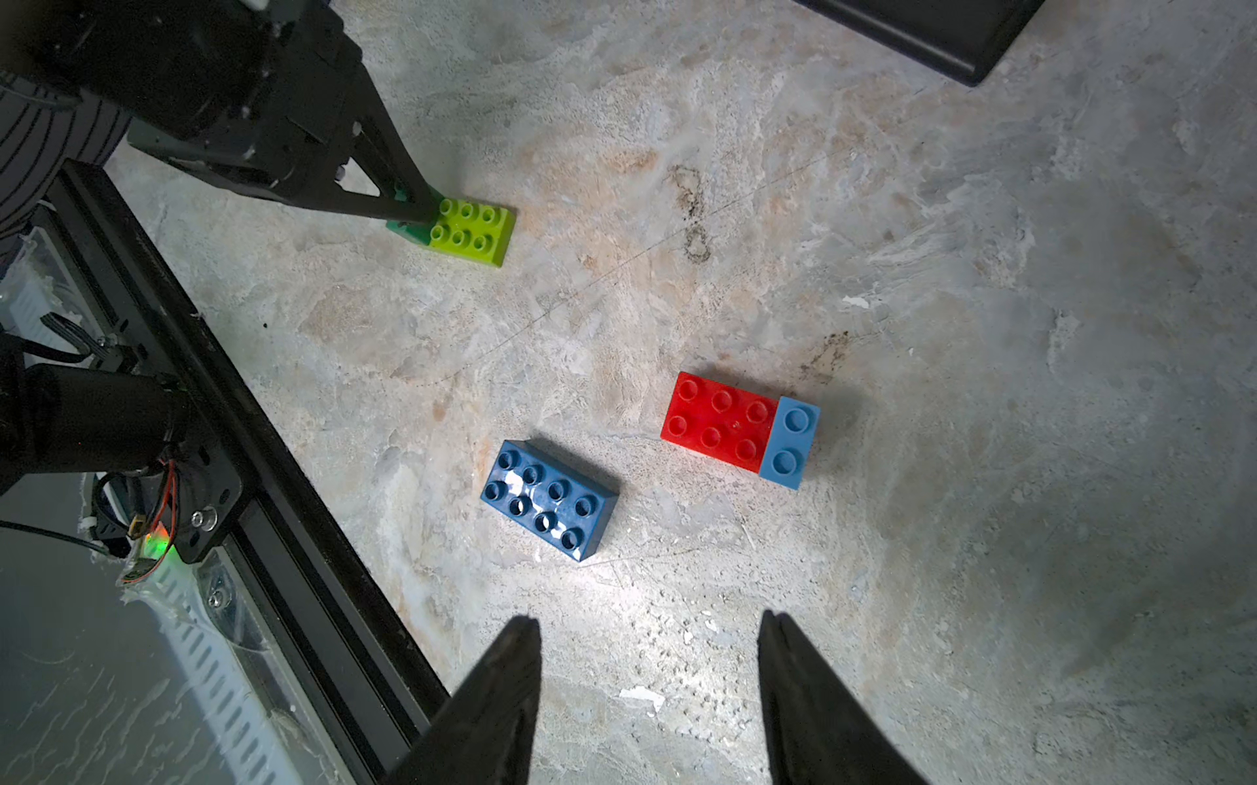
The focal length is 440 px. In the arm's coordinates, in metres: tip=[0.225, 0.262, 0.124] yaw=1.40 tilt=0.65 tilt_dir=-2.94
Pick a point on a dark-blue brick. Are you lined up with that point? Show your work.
Dark-blue brick: at (547, 501)
Spot straight below the gripper: (707, 539)
Offset right in the picture ≈ -0.075 m
Offset up in the picture ≈ 0.016 m
Picture right, in the arm's axes = (cos(yaw), sin(yaw)) = (cos(1.40), sin(1.40)) = (0.170, 0.985)
Picture up, in the arm's axes = (-sin(yaw), cos(yaw)) = (-0.985, 0.170)
Move = offset right * picture right + offset up * picture up = -0.075 * (0.170, 0.985) + 0.016 * (-0.985, 0.170) = (-0.029, -0.071) m
New position = tip + move = (0.225, 0.262) + (-0.029, -0.071) = (0.196, 0.191) m
Distance to move = sqrt((-0.029)^2 + (-0.071)^2) = 0.077 m
Lined up (within 0.02 m)? 0.077 >= 0.02, so no
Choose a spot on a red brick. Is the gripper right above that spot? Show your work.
Red brick: at (718, 420)
Spot straight below the gripper: (707, 539)
Offset right in the picture ≈ 0.007 m
Offset up in the picture ≈ 0.052 m
Picture right, in the arm's axes = (cos(yaw), sin(yaw)) = (cos(1.40), sin(1.40)) = (0.170, 0.985)
Picture up, in the arm's axes = (-sin(yaw), cos(yaw)) = (-0.985, 0.170)
Move = offset right * picture right + offset up * picture up = 0.007 * (0.170, 0.985) + 0.052 * (-0.985, 0.170) = (-0.050, 0.016) m
New position = tip + move = (0.225, 0.262) + (-0.050, 0.016) = (0.175, 0.278) m
Distance to move = sqrt((-0.050)^2 + 0.016^2) = 0.052 m
Lined up (within 0.02 m)? 0.052 >= 0.02, so no
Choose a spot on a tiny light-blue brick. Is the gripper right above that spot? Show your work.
Tiny light-blue brick: at (789, 441)
Spot straight below the gripper: (707, 539)
Offset right in the picture ≈ 0.036 m
Offset up in the picture ≈ 0.043 m
Picture right, in the arm's axes = (cos(yaw), sin(yaw)) = (cos(1.40), sin(1.40)) = (0.170, 0.985)
Picture up, in the arm's axes = (-sin(yaw), cos(yaw)) = (-0.985, 0.170)
Move = offset right * picture right + offset up * picture up = 0.036 * (0.170, 0.985) + 0.043 * (-0.985, 0.170) = (-0.036, 0.043) m
New position = tip + move = (0.225, 0.262) + (-0.036, 0.043) = (0.189, 0.305) m
Distance to move = sqrt((-0.036)^2 + 0.043^2) = 0.056 m
Lined up (within 0.02 m)? 0.056 >= 0.02, so no
